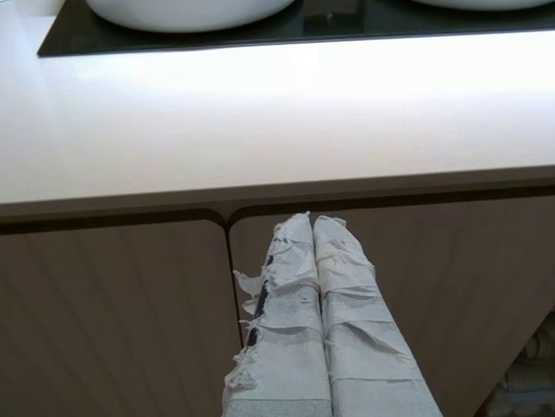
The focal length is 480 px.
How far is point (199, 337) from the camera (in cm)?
61.5
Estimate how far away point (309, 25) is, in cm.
66.0
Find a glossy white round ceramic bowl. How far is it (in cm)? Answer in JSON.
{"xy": [173, 14], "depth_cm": 61.0}
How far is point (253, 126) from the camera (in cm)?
49.9
